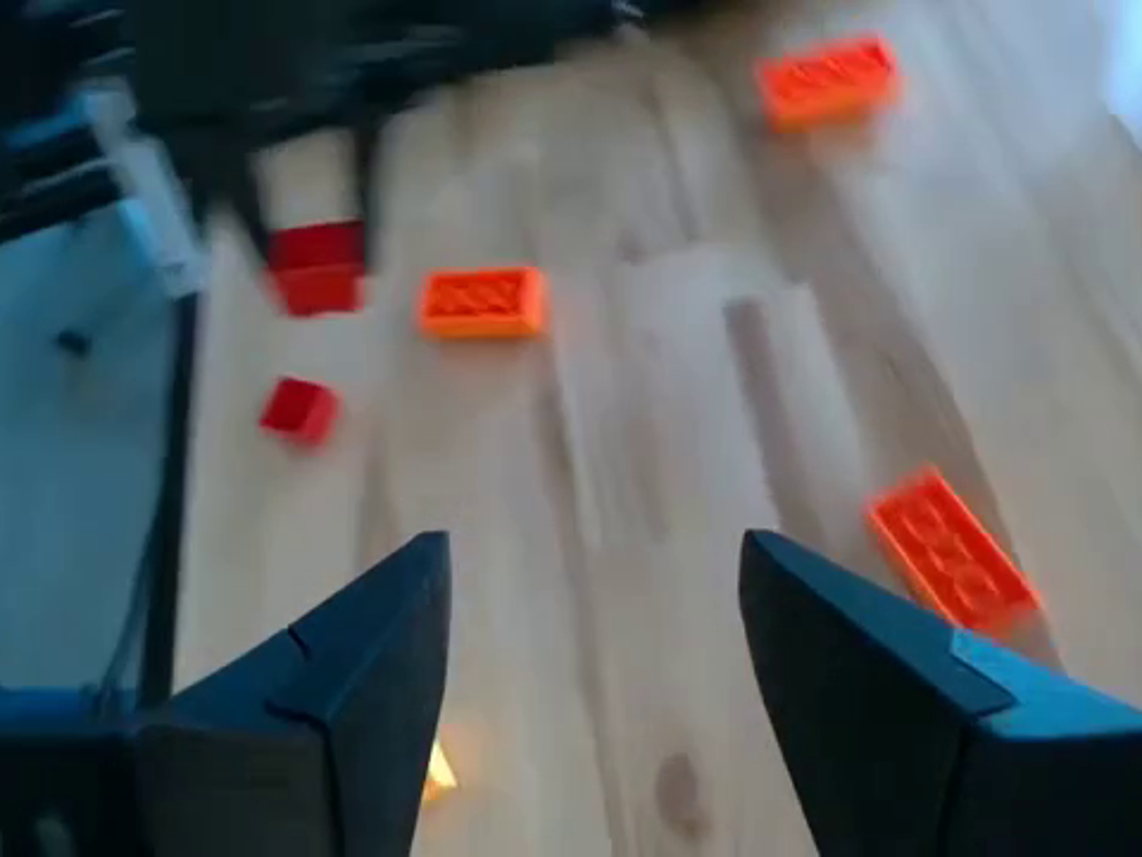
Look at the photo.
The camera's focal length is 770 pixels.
1. If the robot picked up the red block at x=303, y=408, which horizontal direction would it need to carry it to reach the orange brick at x=969, y=584?
right
2. Does the red block at x=303, y=408 stay within the width that fits between gripper fingers opened to 1 inch?
No.
3. To put the orange brick at x=969, y=584 at the red block at x=303, y=408, which way in the frame must it move? Answer with up or down.
up
